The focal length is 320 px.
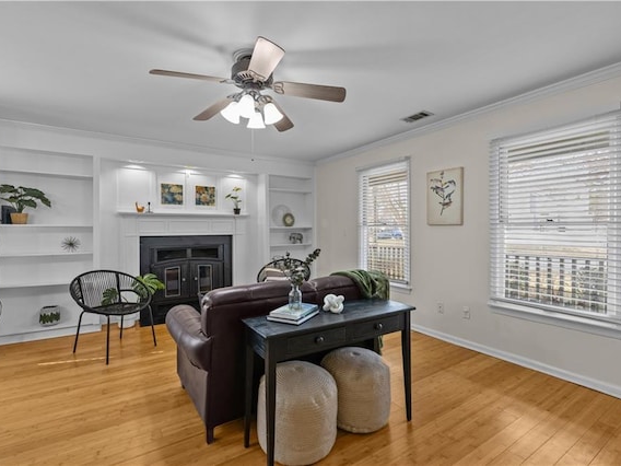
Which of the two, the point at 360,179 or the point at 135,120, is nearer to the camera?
the point at 135,120

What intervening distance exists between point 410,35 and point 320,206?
3885 mm

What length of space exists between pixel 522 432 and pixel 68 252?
4.96 metres

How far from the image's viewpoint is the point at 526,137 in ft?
10.1

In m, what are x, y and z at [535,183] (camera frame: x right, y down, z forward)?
(2.08, -0.46, 3.05)

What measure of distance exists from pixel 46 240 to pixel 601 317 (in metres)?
5.82

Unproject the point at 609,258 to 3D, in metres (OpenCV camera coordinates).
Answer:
(2.35, 0.20, 2.60)

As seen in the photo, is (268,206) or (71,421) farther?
(268,206)

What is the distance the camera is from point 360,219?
503 centimetres

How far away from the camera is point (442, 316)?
3842 mm

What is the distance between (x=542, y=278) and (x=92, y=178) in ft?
17.2

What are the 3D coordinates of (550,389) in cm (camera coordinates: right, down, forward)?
(194, 127, 266)

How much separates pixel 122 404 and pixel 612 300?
3.86 m

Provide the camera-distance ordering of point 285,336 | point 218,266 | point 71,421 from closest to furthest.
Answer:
point 285,336, point 71,421, point 218,266

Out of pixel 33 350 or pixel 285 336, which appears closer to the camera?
pixel 285 336

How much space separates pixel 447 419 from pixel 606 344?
1.51m

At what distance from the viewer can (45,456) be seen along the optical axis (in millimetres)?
1825

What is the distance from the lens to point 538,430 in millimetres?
2138

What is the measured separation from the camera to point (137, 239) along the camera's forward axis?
14.6 ft

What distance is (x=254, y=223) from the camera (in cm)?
552

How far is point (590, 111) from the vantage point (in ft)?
8.73

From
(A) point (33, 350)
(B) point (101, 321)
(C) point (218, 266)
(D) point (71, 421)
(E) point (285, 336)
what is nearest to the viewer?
(E) point (285, 336)

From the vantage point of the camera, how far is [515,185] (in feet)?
10.5
